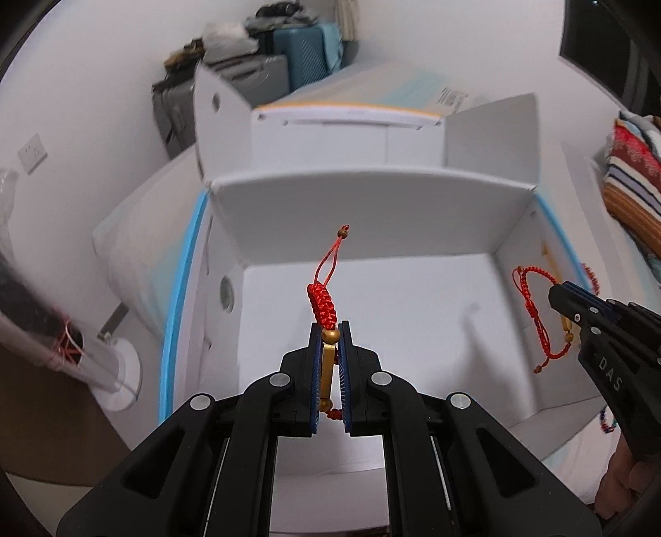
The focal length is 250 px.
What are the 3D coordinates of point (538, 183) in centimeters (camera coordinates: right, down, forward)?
(23.5, -9.9, 20.0)

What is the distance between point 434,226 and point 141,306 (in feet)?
1.309

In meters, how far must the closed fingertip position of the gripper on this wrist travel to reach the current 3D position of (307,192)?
0.127

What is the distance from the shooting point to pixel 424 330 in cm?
24.6

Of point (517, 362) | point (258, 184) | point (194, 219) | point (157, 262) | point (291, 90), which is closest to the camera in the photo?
point (194, 219)

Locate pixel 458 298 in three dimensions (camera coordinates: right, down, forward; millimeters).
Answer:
(150, 32, 266)

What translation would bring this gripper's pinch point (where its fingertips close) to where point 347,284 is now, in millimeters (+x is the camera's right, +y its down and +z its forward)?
(20, -20, 144)

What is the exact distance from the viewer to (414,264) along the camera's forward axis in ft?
0.954

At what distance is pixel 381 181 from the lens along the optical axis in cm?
20.2

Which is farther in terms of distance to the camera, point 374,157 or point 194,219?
point 374,157

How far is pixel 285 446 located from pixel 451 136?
507 mm

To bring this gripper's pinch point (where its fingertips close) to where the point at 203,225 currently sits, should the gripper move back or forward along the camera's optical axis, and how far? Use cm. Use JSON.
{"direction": "forward", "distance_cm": 4.3}

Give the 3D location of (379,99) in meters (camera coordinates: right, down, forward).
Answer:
(0.161, -0.556, 0.673)

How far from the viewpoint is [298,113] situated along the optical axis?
14.11 inches

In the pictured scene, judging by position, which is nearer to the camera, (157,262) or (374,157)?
(157,262)

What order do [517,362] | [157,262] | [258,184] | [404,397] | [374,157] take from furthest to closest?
[374,157]
[157,262]
[517,362]
[258,184]
[404,397]

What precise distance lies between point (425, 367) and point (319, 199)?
0.188 metres

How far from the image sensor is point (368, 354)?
0.089 meters

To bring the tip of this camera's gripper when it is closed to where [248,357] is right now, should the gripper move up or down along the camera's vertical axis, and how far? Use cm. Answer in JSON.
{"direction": "down", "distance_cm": 5.0}

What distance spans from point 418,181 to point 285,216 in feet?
0.405

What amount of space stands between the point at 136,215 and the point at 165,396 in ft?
1.201

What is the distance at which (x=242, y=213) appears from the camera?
21.5 centimetres

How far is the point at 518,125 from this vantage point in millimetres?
208

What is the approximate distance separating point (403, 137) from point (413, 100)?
1.637ft

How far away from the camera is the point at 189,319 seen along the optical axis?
140mm

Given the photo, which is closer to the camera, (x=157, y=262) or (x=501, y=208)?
(x=501, y=208)

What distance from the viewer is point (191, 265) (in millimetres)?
151
